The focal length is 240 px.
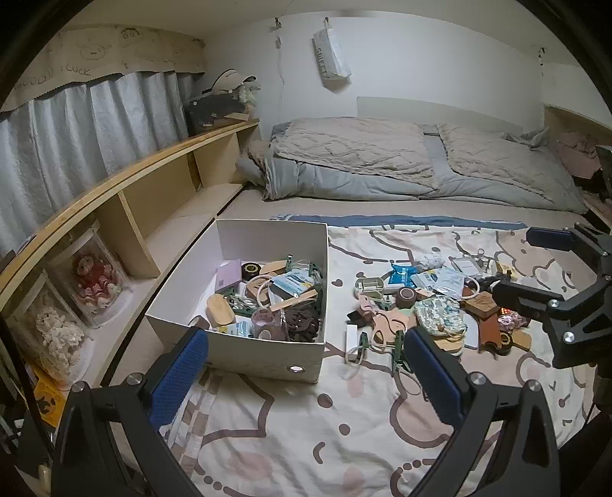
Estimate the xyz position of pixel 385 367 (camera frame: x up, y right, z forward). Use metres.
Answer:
(-0.168, 0.132, 0.338)

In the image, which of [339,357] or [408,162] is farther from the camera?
[408,162]

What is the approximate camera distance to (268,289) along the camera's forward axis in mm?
453

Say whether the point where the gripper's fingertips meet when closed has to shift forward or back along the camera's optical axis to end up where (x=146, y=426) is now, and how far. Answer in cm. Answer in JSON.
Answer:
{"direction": "back", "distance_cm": 8.6}

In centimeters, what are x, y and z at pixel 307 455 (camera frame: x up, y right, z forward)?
(-24.8, 0.5, 22.9)

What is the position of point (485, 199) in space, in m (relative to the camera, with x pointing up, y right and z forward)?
(0.283, 0.818, 0.798)

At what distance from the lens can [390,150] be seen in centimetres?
87.1

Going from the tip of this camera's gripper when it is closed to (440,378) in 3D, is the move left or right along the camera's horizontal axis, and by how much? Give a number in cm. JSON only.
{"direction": "right", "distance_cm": 5.2}

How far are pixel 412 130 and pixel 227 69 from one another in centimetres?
107.1

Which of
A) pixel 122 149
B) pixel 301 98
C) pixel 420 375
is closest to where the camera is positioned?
pixel 420 375

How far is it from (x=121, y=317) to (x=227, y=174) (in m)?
0.83

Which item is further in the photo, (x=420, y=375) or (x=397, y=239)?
(x=397, y=239)

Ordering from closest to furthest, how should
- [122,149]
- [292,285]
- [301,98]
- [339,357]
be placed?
[339,357] → [292,285] → [122,149] → [301,98]

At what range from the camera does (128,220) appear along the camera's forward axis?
423 mm

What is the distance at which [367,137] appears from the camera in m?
0.92

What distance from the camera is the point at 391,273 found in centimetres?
51.1

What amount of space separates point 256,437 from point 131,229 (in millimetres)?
498

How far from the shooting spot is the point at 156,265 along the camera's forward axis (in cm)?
52.2

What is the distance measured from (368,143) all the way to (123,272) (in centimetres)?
101.0

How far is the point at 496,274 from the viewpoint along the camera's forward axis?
0.43 meters

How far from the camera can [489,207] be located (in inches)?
30.49

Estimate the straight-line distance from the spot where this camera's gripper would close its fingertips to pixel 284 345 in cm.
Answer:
15.5

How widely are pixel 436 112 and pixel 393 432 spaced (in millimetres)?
1425

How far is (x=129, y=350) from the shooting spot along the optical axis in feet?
1.27

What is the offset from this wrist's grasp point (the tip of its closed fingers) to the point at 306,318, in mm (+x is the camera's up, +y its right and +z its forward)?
(-57, 6, 251)

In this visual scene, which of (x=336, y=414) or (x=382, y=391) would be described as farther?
(x=382, y=391)

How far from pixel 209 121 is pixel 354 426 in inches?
51.97
